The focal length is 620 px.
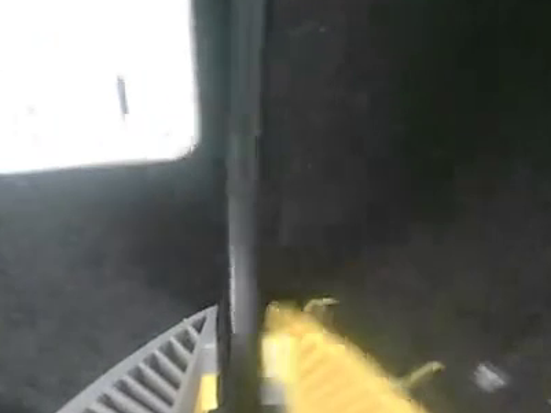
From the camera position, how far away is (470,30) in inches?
3.94

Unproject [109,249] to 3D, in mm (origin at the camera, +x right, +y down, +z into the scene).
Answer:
(-28, 7, 106)

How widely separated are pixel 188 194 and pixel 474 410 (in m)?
0.088

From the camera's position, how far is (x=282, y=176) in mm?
108

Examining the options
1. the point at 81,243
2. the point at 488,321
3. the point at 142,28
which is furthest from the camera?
the point at 488,321

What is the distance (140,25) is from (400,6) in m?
0.042

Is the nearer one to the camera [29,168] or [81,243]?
[29,168]

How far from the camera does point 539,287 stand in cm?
12.5

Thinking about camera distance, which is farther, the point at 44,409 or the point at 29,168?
the point at 44,409

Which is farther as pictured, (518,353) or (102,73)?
(518,353)

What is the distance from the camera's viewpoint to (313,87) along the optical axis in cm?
9.9

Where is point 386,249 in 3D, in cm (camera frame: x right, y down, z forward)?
(2.1, 0.8, 11.5)

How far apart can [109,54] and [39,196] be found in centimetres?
3.4

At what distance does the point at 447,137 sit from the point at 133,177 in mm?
53

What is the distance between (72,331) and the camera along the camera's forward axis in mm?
113

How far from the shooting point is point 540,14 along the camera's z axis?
0.329 ft

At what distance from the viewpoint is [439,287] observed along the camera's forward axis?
121 millimetres

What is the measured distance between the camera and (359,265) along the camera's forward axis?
0.390 feet

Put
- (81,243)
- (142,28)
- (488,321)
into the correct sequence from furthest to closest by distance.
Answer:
(488,321) → (81,243) → (142,28)

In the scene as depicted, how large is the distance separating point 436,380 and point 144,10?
102 mm

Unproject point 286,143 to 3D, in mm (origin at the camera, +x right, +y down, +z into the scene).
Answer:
(2, -11, 105)

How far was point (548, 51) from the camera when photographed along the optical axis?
0.103 metres
